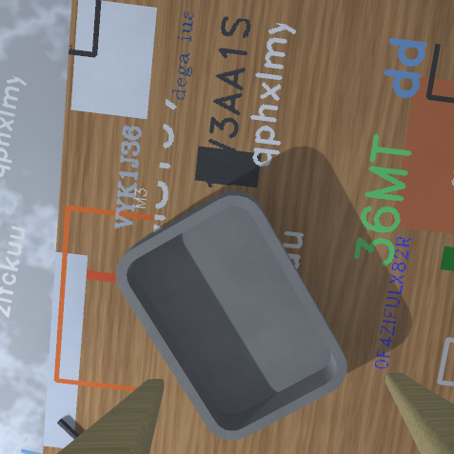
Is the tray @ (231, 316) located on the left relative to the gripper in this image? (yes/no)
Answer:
Yes
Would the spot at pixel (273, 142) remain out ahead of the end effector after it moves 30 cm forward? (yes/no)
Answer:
No
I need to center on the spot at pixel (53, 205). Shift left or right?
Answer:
Left
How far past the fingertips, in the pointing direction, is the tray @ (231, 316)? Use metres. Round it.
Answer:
0.13 m
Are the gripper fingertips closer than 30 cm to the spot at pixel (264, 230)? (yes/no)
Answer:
Yes
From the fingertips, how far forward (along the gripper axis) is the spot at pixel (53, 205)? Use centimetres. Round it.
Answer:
14 cm
